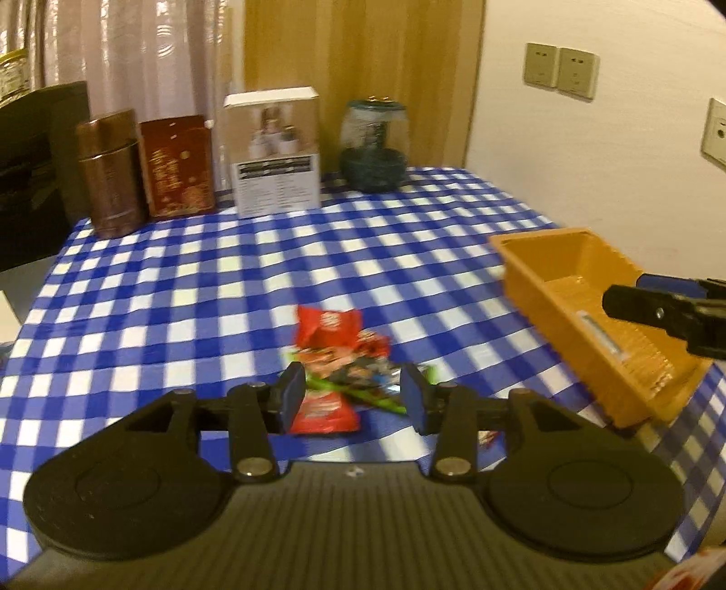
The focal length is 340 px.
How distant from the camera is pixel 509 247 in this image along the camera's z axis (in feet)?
1.167

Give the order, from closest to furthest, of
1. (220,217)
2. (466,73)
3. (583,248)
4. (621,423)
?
(621,423) < (583,248) < (220,217) < (466,73)

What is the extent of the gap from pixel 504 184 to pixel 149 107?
1.335 m

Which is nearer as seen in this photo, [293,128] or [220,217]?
[293,128]

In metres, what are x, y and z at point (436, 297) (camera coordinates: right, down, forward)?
(0.093, 0.011, 0.370)

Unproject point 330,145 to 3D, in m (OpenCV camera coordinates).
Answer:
(-0.043, -0.275, 0.623)

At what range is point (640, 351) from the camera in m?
0.296

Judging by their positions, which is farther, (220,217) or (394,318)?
(220,217)

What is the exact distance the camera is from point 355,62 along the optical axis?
0.535 metres

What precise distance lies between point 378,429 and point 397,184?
0.467 meters

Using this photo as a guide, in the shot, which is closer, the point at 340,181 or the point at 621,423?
the point at 621,423

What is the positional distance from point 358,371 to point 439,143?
63.9 cm

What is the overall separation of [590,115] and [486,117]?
10.75 inches

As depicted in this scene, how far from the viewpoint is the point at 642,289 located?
0.136m

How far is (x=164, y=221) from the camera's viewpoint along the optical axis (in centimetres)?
48.8

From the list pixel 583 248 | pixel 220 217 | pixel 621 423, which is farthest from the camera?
pixel 220 217

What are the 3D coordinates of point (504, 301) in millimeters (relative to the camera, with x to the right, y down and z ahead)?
(176, 17, 367)

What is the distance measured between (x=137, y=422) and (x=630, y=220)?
0.613 meters

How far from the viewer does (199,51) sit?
0.996 meters

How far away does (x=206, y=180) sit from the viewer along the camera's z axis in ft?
1.567

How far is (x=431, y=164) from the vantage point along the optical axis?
2.416ft

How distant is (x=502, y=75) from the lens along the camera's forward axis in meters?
0.566

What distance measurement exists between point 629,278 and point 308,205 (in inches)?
19.26
